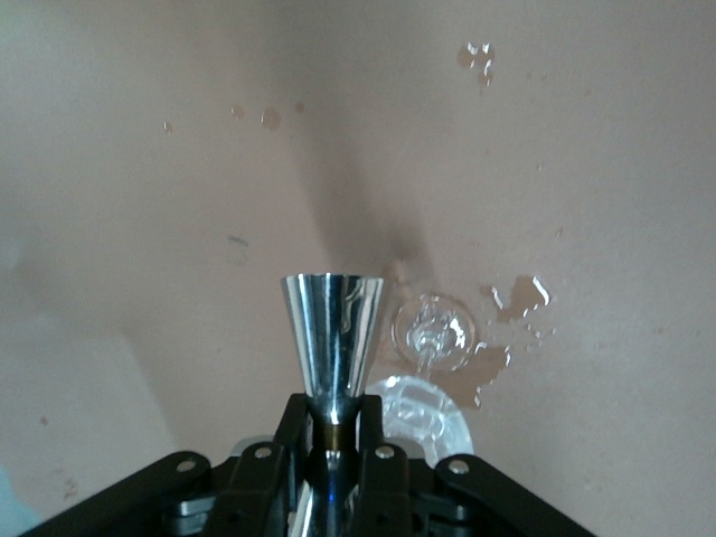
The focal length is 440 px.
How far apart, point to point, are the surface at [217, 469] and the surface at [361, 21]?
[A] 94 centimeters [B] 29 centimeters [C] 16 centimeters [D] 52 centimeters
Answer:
B
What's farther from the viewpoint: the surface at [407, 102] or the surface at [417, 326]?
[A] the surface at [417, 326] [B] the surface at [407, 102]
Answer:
A
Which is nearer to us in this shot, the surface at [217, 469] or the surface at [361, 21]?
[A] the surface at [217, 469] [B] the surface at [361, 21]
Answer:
A
